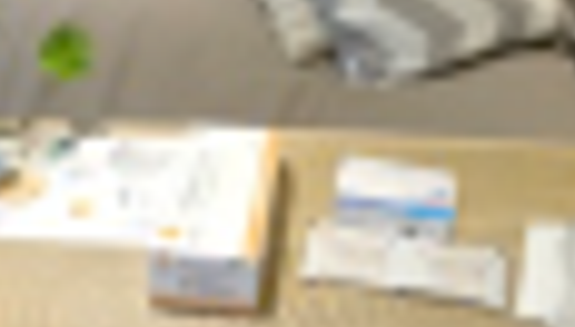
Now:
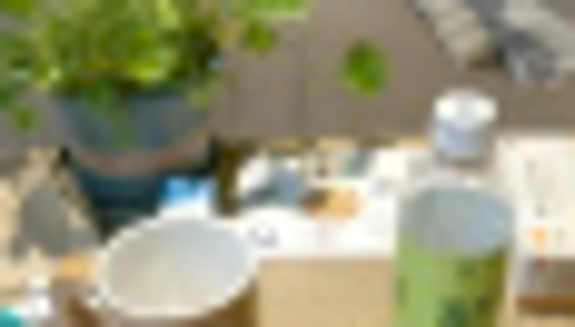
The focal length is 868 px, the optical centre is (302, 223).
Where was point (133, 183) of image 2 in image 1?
out of view
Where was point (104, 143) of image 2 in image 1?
out of view
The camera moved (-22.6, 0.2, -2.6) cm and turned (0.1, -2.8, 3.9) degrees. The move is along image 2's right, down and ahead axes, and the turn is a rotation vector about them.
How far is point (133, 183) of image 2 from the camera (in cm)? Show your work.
Same point in image 1: out of view, so can't triangulate
Depth by eye ≈ 69.9 cm
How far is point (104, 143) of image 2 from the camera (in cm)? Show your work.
Same point in image 1: out of view, so can't triangulate
Depth by eye ≈ 67.1 cm
